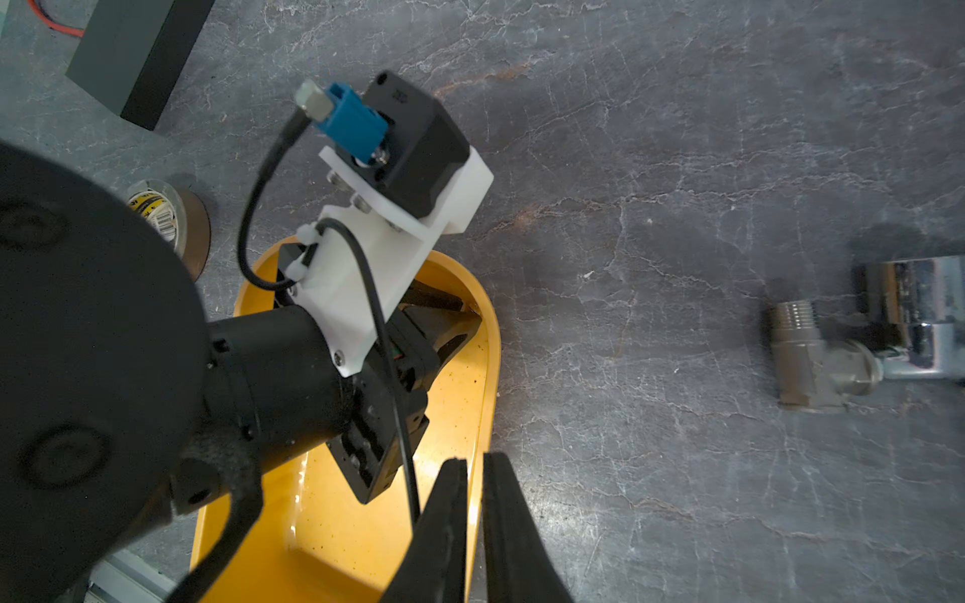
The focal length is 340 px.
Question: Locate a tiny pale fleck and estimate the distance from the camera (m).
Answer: column 588, row 274, 0.220 m

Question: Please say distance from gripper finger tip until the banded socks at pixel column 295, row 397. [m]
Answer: I can't spot any banded socks.

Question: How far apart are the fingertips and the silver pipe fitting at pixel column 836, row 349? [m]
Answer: 0.194 m

